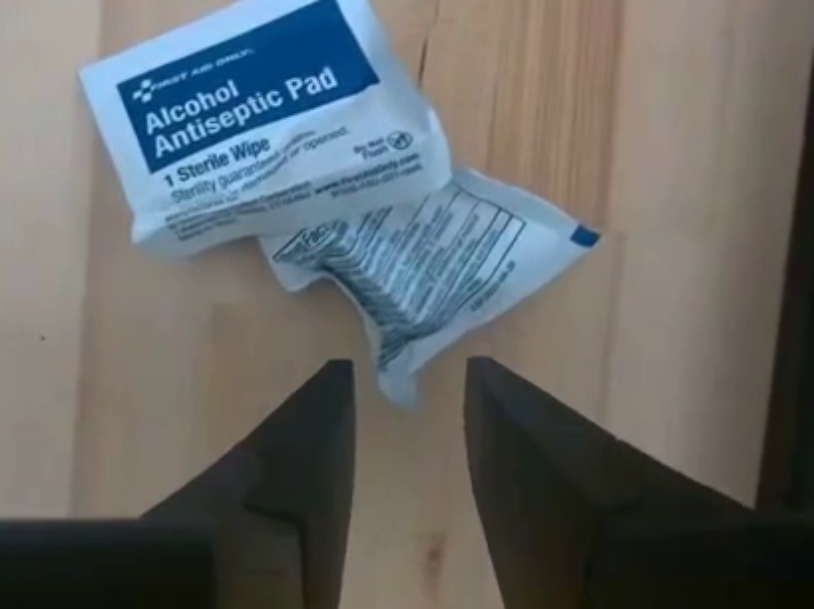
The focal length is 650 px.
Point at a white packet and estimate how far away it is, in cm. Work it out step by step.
Pixel: (269, 122)
Edges: (115, 164), (405, 71)
Size in pixels = sqrt((405 - 115)^2 + (164 - 71)^2) = 305 px
Real size: about 4.8 cm
Depth = focal length * real size / size in pixels = 650 * 4.8 / 305 = 10.2 cm
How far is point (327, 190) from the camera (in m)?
0.100
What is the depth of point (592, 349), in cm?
12.0
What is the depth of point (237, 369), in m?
0.113
